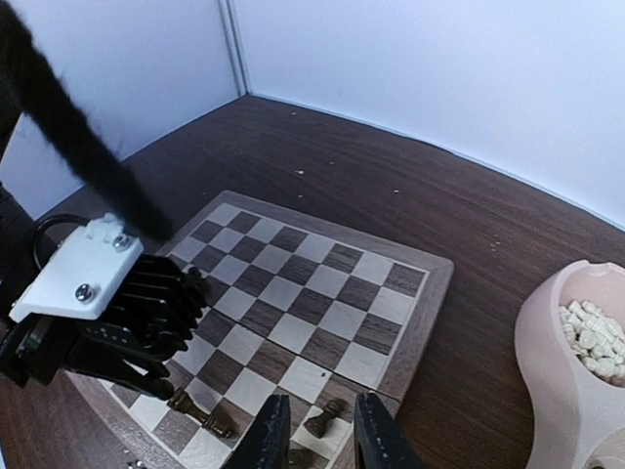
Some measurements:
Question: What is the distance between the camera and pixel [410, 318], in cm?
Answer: 25.5 cm

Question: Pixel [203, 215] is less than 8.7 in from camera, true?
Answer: no

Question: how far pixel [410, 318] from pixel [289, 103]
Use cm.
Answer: 55.9 cm

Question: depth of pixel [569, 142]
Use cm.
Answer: 34.8 cm

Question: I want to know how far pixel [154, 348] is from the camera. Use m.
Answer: 0.098 m

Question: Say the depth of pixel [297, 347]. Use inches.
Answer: 9.7 in

